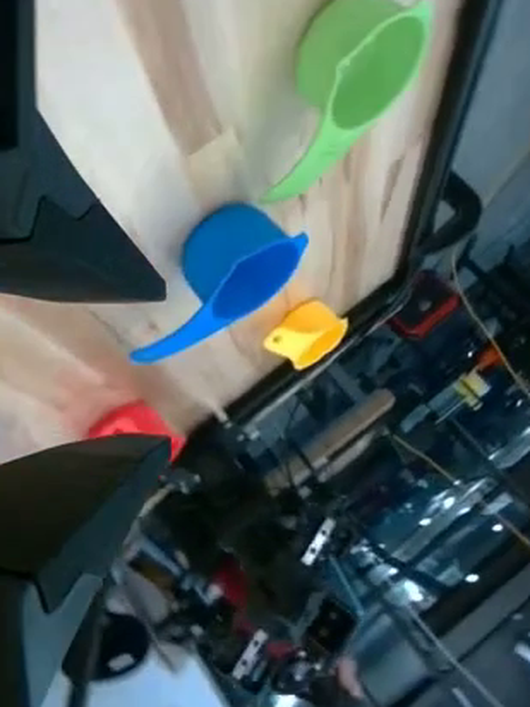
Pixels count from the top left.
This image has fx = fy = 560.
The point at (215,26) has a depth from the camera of 249 millimeters.
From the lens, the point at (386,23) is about 261 millimeters away.
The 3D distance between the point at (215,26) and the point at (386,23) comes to 84 millimeters.
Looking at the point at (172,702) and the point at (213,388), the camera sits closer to the point at (213,388).
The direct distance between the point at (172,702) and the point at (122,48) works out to 3454 millimeters.
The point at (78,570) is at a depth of 69 millimeters.
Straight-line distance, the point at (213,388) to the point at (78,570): 586 millimeters.
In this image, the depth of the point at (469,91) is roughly 455 millimeters.
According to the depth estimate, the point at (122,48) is 227 millimeters from the camera.
